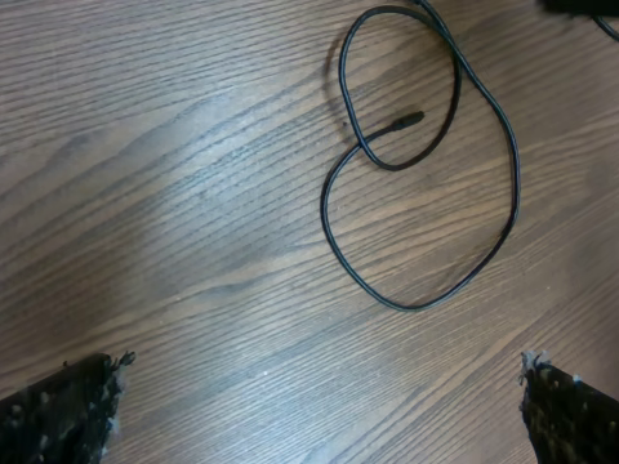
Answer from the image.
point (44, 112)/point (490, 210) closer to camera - Point (44, 112)
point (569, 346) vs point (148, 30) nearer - Point (148, 30)
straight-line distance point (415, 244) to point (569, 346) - 21.8 centimeters
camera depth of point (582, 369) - 42.7 centimeters
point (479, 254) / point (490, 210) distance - 4.1 centimeters
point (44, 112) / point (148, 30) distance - 8.4 centimeters
